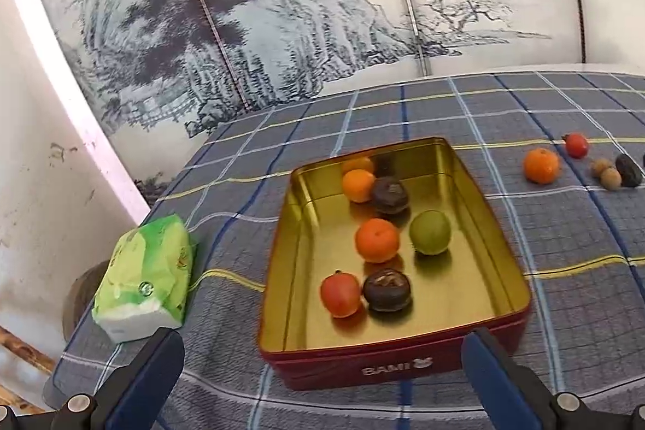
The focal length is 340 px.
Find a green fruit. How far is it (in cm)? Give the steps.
Pixel: (429, 229)
Edge pixels: (409, 232), (451, 232)
Span in the image = 451 − 409 = 42 px
Real span ≈ 3.5 cm
Distance from the camera = focal length × real span / span in the image = 340 × 3.5 / 42 = 28.3 cm
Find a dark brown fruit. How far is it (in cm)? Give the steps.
Pixel: (386, 290)
Edge pixels: (362, 289), (410, 289)
Span in the image = 410 − 362 = 48 px
Real span ≈ 3.6 cm
Distance from the camera = focal length × real span / span in the image = 340 × 3.6 / 48 = 25.5 cm
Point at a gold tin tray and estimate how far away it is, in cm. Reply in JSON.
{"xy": [468, 286], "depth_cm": 24.9}
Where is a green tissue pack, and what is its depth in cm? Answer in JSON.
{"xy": [140, 295], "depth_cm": 28.8}
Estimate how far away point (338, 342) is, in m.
0.246
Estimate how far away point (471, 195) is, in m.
0.277
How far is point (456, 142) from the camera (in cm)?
41.7
